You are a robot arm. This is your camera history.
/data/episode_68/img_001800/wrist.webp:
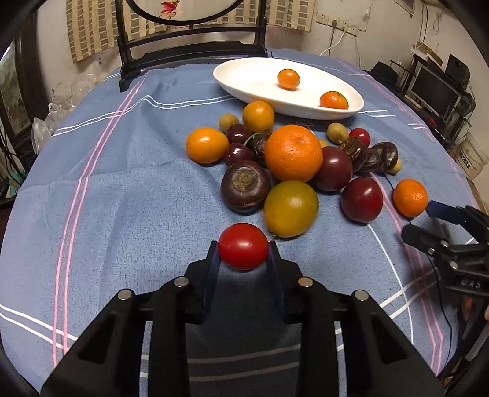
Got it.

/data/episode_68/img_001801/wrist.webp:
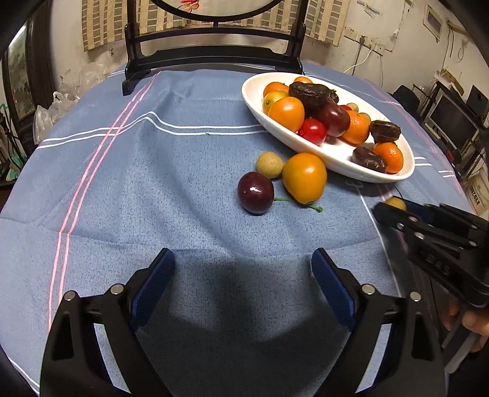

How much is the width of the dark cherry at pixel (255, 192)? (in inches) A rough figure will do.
1in
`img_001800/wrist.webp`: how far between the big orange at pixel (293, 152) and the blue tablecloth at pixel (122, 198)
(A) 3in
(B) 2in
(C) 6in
C
